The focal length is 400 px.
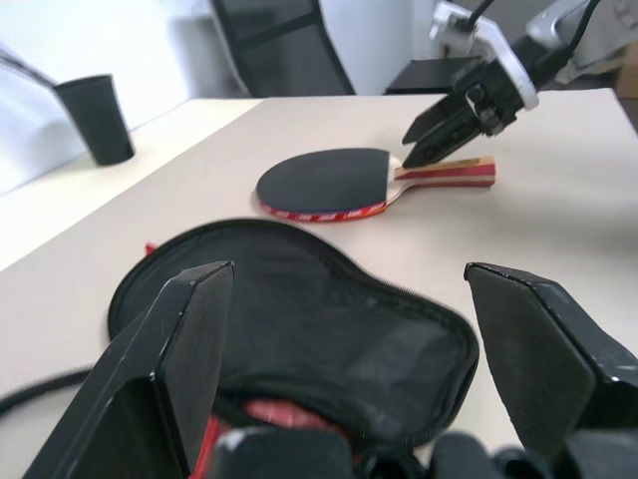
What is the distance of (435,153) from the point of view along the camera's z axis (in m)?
0.377

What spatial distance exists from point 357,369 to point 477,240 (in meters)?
0.168

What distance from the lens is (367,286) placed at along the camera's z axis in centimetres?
29.5

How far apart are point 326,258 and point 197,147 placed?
0.377 meters

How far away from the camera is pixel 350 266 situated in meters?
0.317

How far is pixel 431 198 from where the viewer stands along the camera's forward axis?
0.401 metres

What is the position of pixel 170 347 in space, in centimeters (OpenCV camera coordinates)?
(-2.4, 1.7, 6.3)

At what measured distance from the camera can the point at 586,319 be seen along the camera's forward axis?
6.8 cm

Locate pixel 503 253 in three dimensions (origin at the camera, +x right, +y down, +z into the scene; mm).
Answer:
(151, 9, 318)

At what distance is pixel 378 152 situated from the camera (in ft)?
1.545

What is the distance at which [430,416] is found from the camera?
0.674 ft

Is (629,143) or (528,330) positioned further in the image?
(629,143)

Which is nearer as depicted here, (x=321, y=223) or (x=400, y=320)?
(x=400, y=320)

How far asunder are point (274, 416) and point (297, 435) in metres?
0.172

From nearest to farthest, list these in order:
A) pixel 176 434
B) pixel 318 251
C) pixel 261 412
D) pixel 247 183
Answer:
pixel 176 434, pixel 261 412, pixel 318 251, pixel 247 183

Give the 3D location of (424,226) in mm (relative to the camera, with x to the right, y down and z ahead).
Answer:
(98, -16, 364)

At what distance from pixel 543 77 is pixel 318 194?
0.224 m

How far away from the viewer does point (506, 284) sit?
8.5cm

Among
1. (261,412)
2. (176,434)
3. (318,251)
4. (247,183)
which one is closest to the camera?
(176,434)

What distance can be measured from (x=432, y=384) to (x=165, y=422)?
0.190 metres

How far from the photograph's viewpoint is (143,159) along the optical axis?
23.74 inches

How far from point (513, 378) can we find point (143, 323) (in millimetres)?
73
